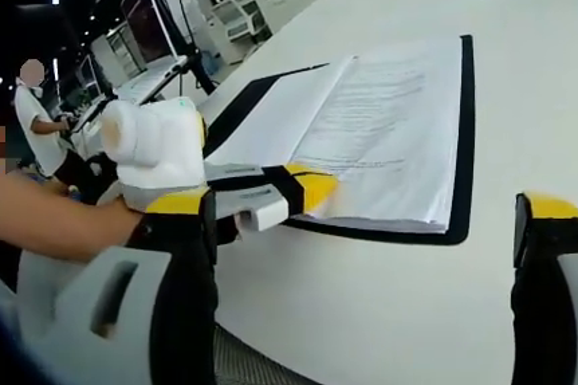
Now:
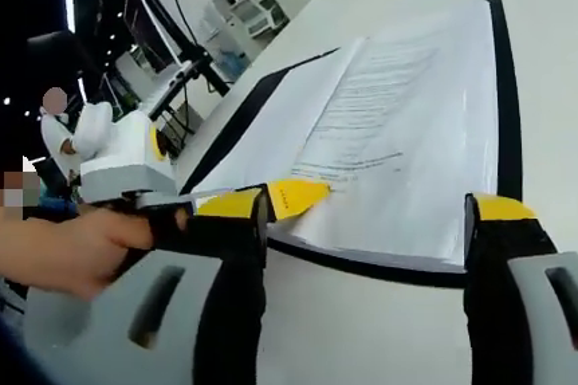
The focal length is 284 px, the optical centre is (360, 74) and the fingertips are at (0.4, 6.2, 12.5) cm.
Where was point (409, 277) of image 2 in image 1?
[401, 237]
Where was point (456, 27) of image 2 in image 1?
[433, 58]
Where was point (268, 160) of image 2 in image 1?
[264, 153]
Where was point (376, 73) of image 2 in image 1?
[365, 87]
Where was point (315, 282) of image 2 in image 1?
[322, 247]
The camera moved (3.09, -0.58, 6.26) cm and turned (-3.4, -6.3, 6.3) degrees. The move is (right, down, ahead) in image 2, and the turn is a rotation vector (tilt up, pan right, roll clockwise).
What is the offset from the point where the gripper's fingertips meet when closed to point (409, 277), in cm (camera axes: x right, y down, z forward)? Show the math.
In image 1: (401, 237)
Lens distortion: too large to triangulate
Depth by eye ≈ 13.2 cm
Right of the camera ≈ 2.9 cm
Down from the camera ≈ 11.7 cm
Offset = (right, down, depth) - fingertips = (2.9, 11.7, 13.2) - (0.4, 6.2, 12.5) = (2.5, 5.5, 0.7) cm
If I closed now, would that point be between the fingertips? no
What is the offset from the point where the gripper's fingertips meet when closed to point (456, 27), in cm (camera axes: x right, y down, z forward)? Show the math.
In image 1: (433, 58)
Lens distortion: too large to triangulate
Depth by eye ≈ 30.2 cm
Right of the camera ≈ 10.8 cm
Down from the camera ≈ -5.3 cm
Offset = (right, down, depth) - fingertips = (10.8, -5.3, 30.2) - (0.4, 6.2, 12.5) = (10.4, -11.5, 17.7) cm
If I closed now, would that point be between the fingertips? no
